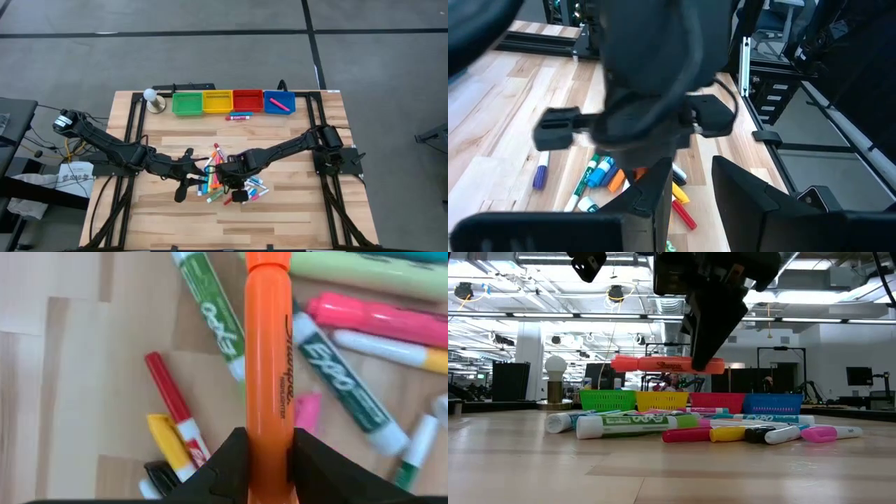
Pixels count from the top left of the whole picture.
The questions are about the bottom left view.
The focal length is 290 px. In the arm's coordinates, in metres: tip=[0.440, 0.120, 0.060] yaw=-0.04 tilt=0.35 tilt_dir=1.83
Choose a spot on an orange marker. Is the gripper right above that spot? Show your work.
Orange marker: at (267, 361)
Spot straight below the gripper: (269, 437)
Offset right in the image ≈ 0.000 m
Offset up in the image ≈ 0.028 m
Image right, in the arm's axes = (cos(yaw), sin(yaw)) = (cos(-0.04), sin(-0.04)) = (0.999, -0.040)
Image up, in the arm's axes = (-sin(yaw), cos(yaw)) = (0.040, 0.999)
Move = offset right * image right + offset up * image up = 0.000 * (0.999, -0.040) + 0.028 * (0.040, 0.999) = (0.001, 0.028) m
Target = tip + move = (0.440, 0.120) + (0.001, 0.028) = (0.441, 0.148) m
Length of the move = sqrt(0.001^2 + 0.028^2) = 0.028 m
Lined up (within 0.02 m)? 0.028 >= 0.02, so no
